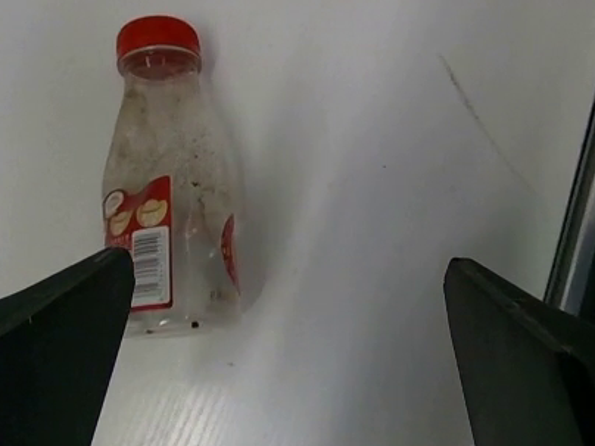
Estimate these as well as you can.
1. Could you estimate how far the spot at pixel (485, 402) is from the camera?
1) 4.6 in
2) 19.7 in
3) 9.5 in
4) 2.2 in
1
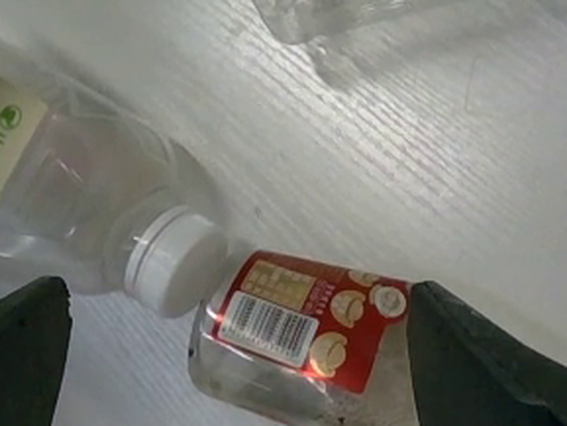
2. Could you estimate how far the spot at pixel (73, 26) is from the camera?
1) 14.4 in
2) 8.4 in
1
